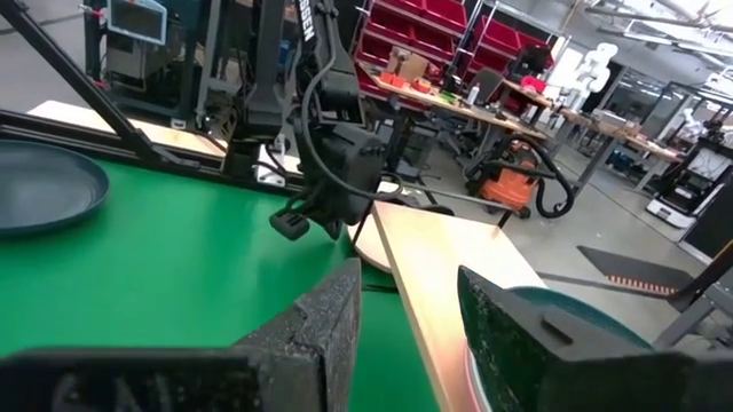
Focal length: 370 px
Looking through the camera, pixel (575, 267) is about 2.68 m away.
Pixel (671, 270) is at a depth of 3.29 m.
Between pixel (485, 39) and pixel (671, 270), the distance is 2.71 m.
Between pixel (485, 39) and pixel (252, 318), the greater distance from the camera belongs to pixel (485, 39).
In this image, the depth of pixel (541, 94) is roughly 3.40 m.
